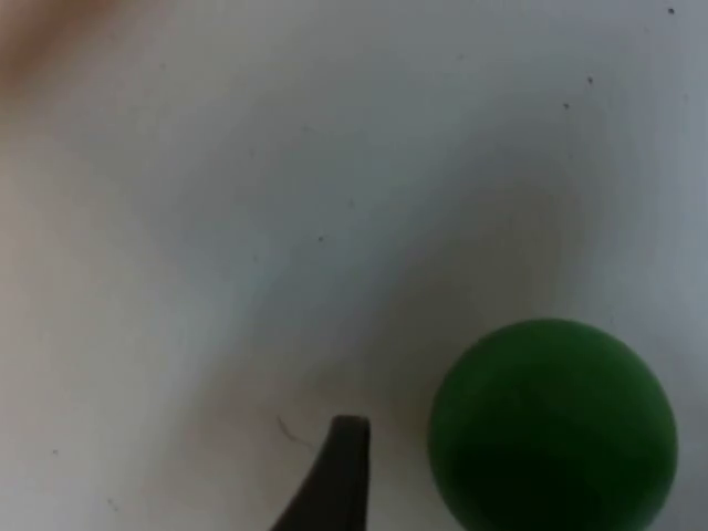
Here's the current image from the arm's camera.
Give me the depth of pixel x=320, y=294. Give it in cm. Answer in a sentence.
Pixel x=320, y=294 appears at a camera distance of 15.5 cm.

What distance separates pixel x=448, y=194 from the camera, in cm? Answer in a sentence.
The range from the camera to pixel x=448, y=194 is 15.7 cm.

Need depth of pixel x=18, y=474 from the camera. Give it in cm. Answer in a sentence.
From the lens, pixel x=18, y=474 is about 15.3 cm away.

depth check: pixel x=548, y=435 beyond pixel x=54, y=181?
no

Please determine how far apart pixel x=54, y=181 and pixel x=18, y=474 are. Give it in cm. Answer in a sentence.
Measured in 3D, the distance from pixel x=54, y=181 to pixel x=18, y=474 is 6.8 cm.

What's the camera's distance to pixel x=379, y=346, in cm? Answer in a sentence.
Judging by eye, pixel x=379, y=346 is 15.3 cm from the camera.

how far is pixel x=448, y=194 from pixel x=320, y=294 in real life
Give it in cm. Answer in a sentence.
As the crow flies, pixel x=320, y=294 to pixel x=448, y=194 is 3.8 cm.

